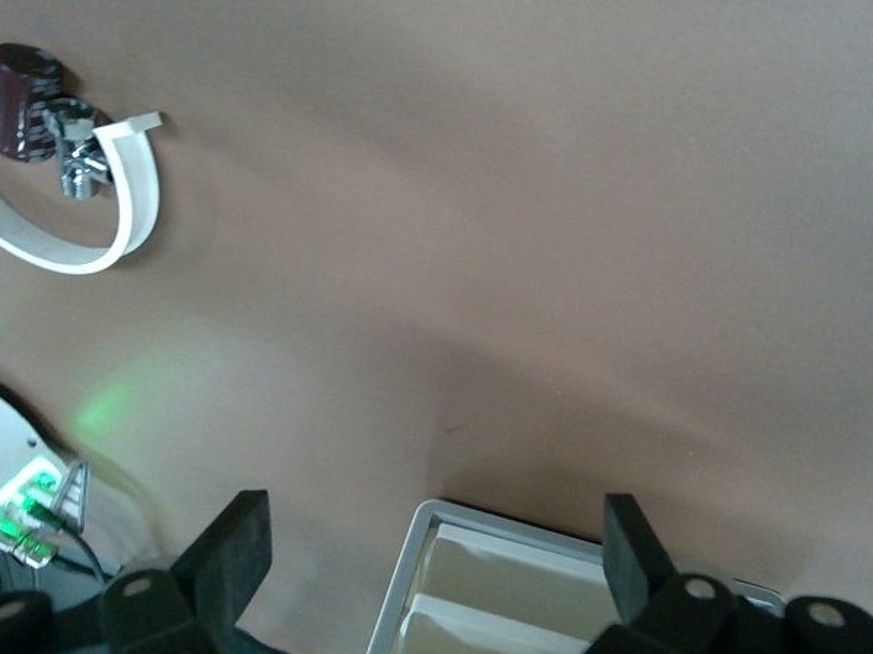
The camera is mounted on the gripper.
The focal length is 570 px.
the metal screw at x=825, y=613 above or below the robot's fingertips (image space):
Below.
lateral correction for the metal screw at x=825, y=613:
Right.
